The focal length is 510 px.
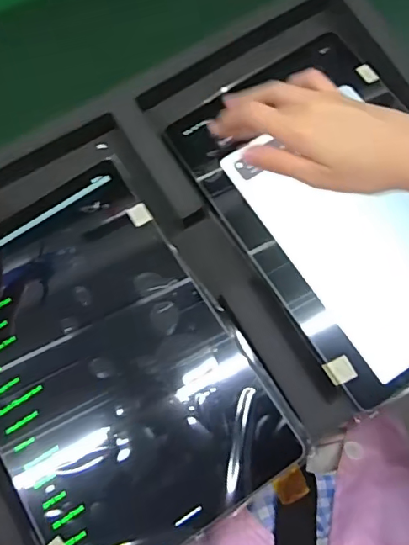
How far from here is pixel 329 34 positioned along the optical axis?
1.352 feet

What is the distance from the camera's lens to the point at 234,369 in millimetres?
345

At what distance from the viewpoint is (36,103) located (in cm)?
51.4

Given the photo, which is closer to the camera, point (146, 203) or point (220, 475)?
point (220, 475)

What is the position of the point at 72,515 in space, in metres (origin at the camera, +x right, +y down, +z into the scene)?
(-0.082, 0.151, 0.328)

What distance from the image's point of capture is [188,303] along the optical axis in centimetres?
35.7

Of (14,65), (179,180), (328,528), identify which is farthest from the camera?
(14,65)

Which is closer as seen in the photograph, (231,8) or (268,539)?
(268,539)

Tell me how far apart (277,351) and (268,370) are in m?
0.01

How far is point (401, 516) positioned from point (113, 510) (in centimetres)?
25.1

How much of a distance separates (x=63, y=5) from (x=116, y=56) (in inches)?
2.77

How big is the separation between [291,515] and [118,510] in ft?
0.50

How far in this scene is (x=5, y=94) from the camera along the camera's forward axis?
1.627 feet

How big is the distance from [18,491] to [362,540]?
273 millimetres

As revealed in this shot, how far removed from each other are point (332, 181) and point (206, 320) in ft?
0.41

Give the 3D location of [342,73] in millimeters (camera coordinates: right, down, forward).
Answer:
(113, -163, 408)

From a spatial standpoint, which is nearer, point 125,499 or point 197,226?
point 125,499

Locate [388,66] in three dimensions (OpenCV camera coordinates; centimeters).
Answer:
(14.9, -16.6, 40.3)

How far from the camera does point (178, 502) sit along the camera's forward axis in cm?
32.8

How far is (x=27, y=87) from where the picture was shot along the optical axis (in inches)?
19.96

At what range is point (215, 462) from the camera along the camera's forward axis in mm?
328

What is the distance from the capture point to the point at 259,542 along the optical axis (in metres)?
0.41

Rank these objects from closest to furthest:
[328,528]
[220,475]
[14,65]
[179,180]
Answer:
[220,475], [179,180], [328,528], [14,65]
